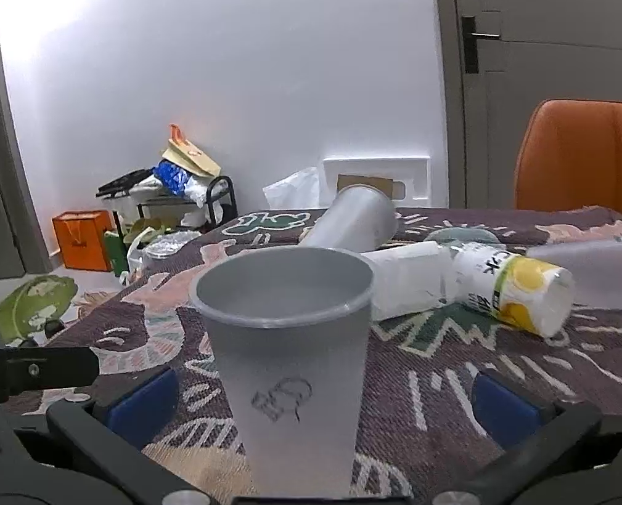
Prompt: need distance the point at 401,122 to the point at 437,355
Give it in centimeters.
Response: 153.1 cm

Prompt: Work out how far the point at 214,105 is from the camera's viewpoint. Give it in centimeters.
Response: 196.3 cm

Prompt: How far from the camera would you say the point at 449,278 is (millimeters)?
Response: 385 mm

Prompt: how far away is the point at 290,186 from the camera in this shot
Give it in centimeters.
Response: 180.3 cm

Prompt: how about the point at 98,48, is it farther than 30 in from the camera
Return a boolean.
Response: true

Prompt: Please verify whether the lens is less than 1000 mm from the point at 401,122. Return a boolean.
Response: false

